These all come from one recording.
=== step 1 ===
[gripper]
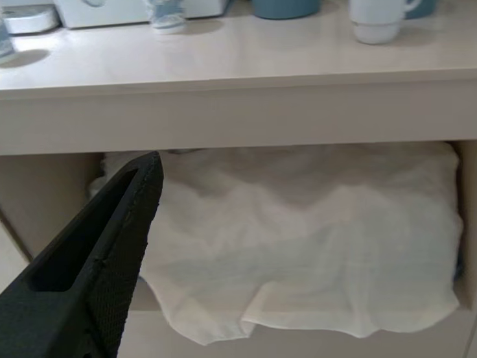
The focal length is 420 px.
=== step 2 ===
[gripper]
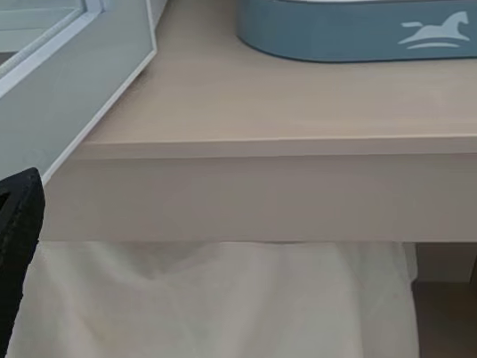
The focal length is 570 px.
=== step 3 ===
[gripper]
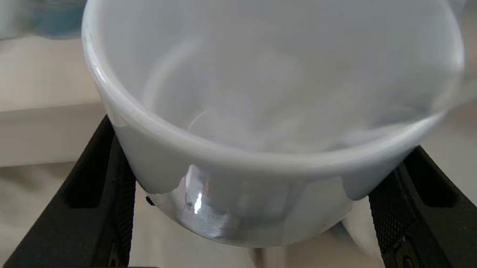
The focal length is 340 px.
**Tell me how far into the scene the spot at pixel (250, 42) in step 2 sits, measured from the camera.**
21.6 inches.

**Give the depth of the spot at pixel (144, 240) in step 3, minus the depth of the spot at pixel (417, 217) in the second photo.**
10.6 inches.

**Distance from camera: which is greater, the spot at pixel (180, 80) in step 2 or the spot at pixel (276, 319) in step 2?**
The spot at pixel (276, 319) in step 2.

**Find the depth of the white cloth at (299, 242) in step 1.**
31.5 inches.

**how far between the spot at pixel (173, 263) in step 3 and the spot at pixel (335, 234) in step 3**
14.4 inches.

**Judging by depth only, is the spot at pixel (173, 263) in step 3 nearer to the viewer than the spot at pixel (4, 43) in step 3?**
No.

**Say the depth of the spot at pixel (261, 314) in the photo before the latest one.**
25.2 inches.

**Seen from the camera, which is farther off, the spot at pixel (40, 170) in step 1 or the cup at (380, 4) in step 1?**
The spot at pixel (40, 170) in step 1.

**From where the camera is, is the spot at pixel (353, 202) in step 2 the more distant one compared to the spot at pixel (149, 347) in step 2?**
No.

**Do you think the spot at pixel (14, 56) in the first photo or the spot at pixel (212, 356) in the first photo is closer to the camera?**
The spot at pixel (14, 56) in the first photo.

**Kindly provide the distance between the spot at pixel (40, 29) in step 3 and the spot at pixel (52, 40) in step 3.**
1.4 inches.

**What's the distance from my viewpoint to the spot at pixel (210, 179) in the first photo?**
34.2 inches.

